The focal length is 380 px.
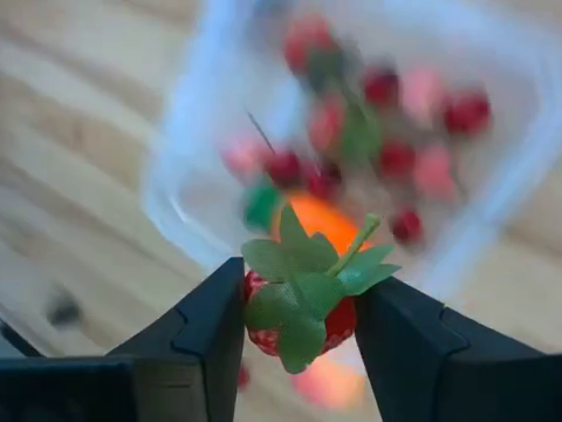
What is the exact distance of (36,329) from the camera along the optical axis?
39.3 centimetres

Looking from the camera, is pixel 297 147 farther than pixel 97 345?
No

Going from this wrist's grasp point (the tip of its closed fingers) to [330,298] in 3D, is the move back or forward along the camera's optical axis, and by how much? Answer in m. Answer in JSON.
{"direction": "back", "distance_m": 0.024}

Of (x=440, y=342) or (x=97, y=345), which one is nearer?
(x=440, y=342)

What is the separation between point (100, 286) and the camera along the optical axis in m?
0.35

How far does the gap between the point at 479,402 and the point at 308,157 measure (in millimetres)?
208

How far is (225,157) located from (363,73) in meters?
0.11

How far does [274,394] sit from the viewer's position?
0.29 m

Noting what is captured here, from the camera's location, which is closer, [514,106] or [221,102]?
[514,106]

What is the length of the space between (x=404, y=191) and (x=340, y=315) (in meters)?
0.16

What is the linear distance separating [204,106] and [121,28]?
0.333ft

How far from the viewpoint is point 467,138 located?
216 millimetres

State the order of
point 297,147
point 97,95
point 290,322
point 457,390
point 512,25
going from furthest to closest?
point 97,95, point 297,147, point 512,25, point 290,322, point 457,390

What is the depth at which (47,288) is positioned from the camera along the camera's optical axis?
37.6 cm

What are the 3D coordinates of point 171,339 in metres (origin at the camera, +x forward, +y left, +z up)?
(0.061, 0.018, -0.021)

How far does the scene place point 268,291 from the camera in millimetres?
88

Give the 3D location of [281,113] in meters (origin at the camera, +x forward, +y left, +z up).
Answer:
(0.257, 0.000, 0.066)

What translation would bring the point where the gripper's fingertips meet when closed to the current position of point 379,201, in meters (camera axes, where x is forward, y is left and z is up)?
(0.131, -0.055, 0.025)

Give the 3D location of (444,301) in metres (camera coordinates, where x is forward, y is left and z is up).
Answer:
(0.235, -0.100, -0.055)

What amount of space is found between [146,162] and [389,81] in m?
0.19

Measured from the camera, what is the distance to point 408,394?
73 mm

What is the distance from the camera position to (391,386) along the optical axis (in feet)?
0.26

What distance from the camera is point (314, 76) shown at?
0.24m

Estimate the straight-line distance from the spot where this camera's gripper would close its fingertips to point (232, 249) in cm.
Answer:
18.4

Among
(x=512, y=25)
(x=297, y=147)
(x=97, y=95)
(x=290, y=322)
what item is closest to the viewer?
(x=290, y=322)

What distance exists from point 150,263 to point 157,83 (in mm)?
147

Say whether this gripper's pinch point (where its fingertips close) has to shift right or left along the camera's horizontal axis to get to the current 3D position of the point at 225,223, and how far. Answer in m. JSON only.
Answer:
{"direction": "left", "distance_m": 0.049}
